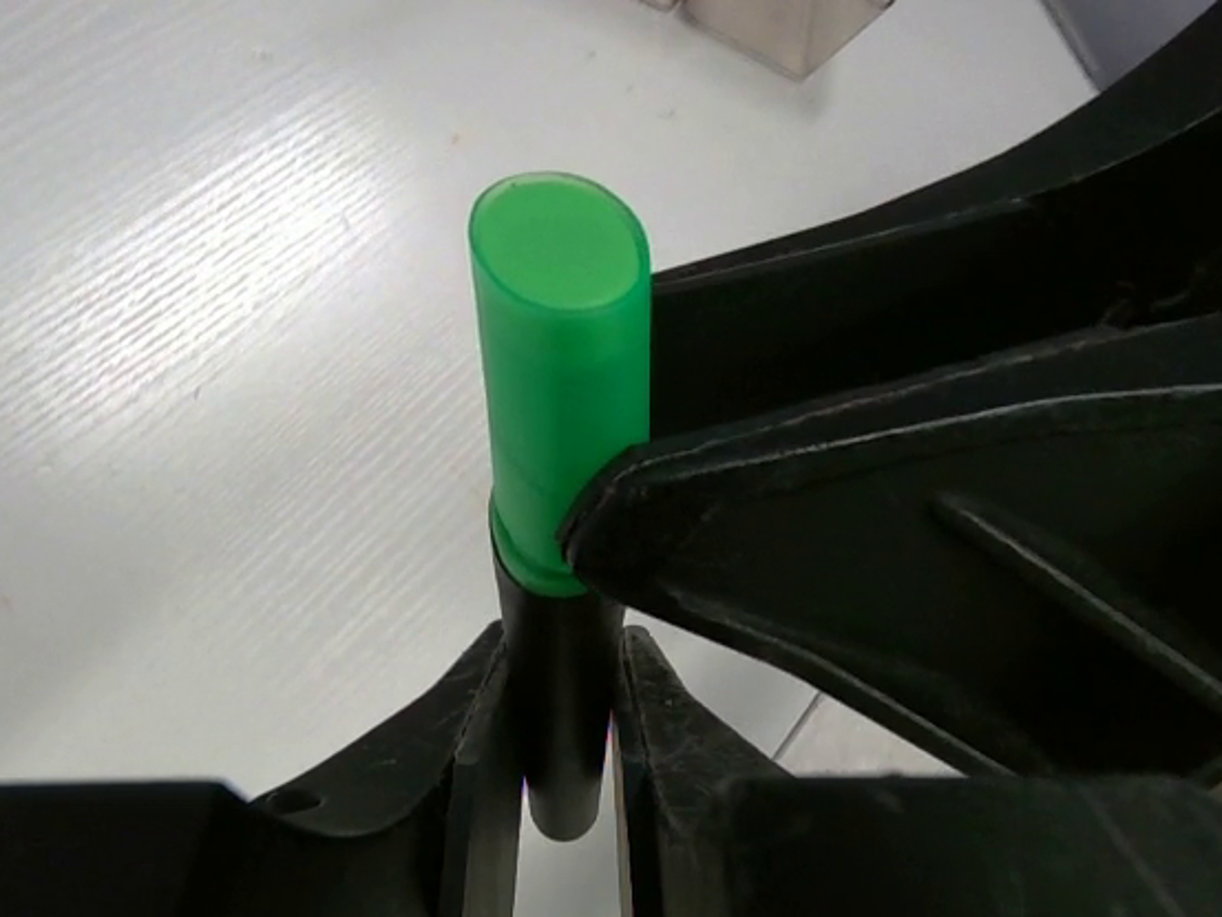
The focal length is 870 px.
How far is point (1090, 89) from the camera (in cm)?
54.1
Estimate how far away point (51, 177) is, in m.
0.28
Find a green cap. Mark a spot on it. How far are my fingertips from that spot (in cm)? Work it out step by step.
Where the fingertips would meet: at (568, 637), depth ≈ 14.9 cm
Green cap: at (560, 253), depth ≈ 7.5 cm
Forward = object depth − fingertip depth = 7.5 − 14.9 = -7.4 cm
Right of the fingertips ≈ 0.2 cm
Down from the fingertips ≈ -4.1 cm
Total distance = √(forward² + right² + down²) = √((-7.4)² + 0.2² + (-4.1)²) = 8.5 cm
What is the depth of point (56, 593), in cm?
27.5
